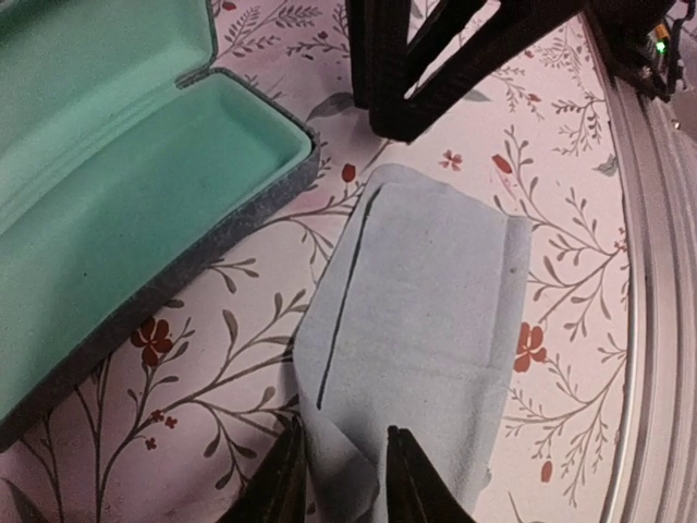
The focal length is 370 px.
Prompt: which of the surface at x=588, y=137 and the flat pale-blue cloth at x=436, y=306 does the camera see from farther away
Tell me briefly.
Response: It would be the surface at x=588, y=137.

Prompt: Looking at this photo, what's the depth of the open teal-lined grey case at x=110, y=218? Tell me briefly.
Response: 11.7 cm.

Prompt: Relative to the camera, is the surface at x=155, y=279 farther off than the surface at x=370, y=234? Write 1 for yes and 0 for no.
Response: 0

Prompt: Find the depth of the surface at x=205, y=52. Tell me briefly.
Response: The depth is 12.3 cm.

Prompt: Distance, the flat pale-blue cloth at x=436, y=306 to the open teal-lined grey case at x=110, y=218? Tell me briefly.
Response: Around 12.1 cm, point to point.

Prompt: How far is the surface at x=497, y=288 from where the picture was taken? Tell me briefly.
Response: The surface at x=497, y=288 sits about 12.8 cm away.

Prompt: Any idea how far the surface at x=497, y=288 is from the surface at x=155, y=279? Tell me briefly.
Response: Straight line: 11.5 cm.

